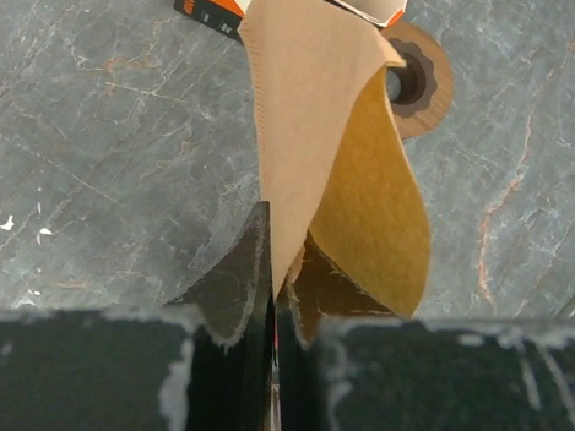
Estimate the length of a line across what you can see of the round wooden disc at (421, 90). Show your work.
Actual span ≈ 9.0 cm
Edges: (413, 25), (427, 131)
Span in the image = √((427 − 413)² + (131 − 25)²) = 107 px
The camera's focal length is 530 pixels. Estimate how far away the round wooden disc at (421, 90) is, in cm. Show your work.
Distance = focal length × actual span / span in the image = 530 × 9.0 / 107 = 44.6 cm
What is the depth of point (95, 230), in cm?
38.3
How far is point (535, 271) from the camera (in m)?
0.479
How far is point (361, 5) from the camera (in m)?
0.329
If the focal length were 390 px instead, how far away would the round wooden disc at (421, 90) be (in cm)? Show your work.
Distance = focal length × actual span / span in the image = 390 × 9.0 / 107 = 32.8 cm
